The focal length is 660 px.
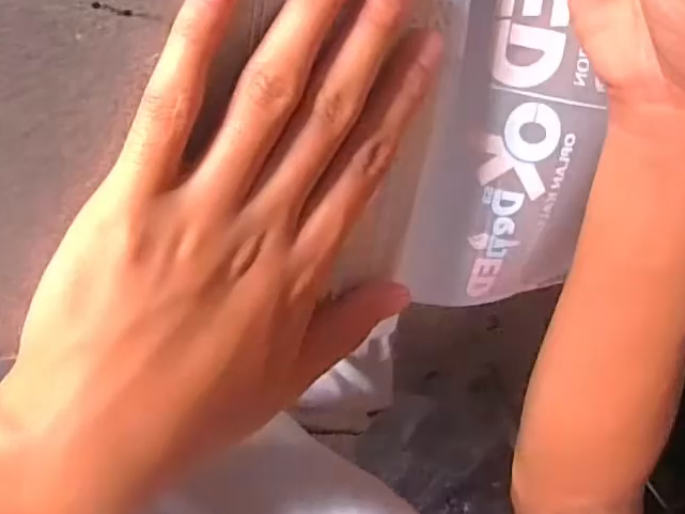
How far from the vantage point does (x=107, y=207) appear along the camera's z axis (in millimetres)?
185

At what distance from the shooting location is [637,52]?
0.20 m

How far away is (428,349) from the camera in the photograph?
4.836 feet

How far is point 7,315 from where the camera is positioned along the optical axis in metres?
0.20

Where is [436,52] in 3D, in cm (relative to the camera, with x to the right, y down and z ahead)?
(3.5, -7.1, 22.7)

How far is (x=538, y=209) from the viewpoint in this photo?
291mm

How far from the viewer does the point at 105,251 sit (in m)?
0.18

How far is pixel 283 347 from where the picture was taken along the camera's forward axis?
0.719 ft

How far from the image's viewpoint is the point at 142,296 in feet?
0.61

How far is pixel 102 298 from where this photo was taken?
0.18 metres
